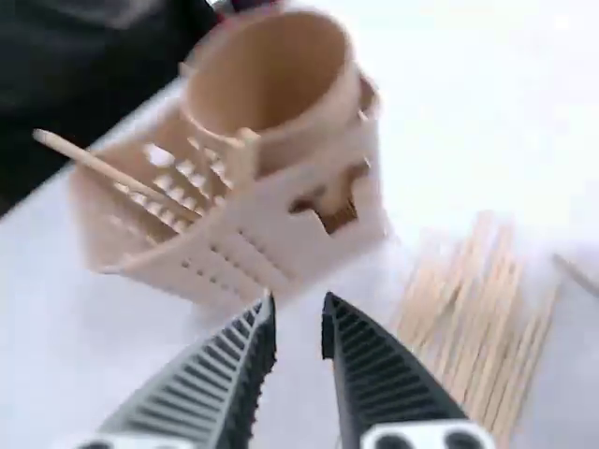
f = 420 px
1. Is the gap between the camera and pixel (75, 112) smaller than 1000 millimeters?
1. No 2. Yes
2. Yes
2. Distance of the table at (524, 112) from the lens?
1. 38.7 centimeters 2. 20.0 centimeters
1. 38.7 centimeters
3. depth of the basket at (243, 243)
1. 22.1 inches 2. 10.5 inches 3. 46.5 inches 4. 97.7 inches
2. 10.5 inches
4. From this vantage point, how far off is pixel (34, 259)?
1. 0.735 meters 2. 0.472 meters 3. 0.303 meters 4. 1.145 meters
2. 0.472 meters
